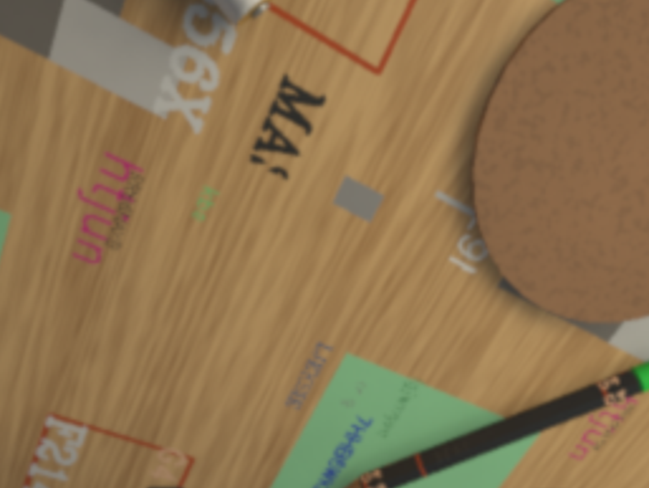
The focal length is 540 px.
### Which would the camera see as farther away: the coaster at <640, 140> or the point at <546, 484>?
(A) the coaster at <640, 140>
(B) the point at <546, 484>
B

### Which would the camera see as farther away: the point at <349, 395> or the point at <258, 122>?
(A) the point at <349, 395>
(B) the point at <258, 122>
A

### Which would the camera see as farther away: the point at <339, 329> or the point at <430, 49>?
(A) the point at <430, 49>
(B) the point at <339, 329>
B

